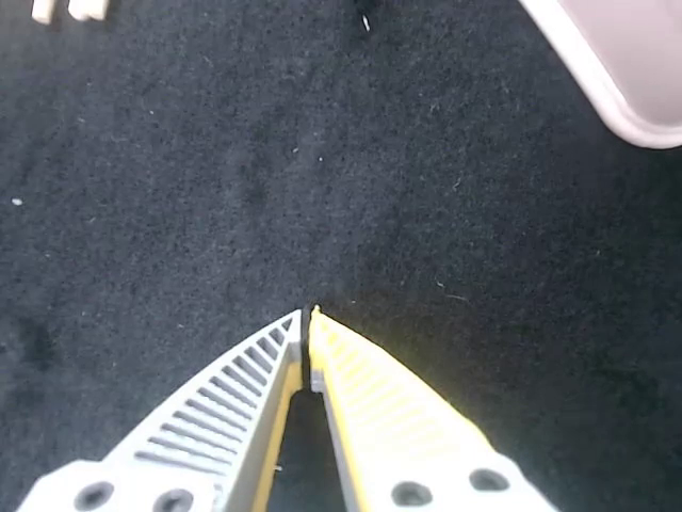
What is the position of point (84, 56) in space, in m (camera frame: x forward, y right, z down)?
(0.143, -0.072, -0.057)

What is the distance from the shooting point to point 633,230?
13.2cm

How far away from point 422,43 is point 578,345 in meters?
0.094

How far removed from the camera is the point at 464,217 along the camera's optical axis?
132 millimetres

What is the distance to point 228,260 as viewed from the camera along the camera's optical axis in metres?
0.137

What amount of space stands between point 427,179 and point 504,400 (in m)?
0.062

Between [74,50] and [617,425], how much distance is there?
0.601ft

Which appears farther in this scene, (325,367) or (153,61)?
(153,61)

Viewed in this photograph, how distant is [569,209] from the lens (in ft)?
0.437

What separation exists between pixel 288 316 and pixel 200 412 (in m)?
0.038

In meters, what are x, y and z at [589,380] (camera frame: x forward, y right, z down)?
(0.127, 0.068, 0.034)

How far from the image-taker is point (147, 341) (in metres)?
0.137

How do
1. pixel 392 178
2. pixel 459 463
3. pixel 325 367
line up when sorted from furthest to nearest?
pixel 392 178
pixel 325 367
pixel 459 463

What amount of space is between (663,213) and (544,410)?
6.3 centimetres

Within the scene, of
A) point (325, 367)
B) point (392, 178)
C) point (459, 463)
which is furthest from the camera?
point (392, 178)

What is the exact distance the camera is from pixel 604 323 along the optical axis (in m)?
0.129

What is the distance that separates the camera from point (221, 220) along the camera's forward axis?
0.454 feet

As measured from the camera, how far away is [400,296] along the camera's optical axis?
0.130 metres

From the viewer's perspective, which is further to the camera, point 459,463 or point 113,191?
point 113,191

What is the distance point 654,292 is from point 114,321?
0.148m

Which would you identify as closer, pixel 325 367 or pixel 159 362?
pixel 325 367

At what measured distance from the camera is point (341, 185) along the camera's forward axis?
13.6 centimetres

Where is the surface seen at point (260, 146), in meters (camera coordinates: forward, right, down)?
(0.140, -0.020, -0.030)
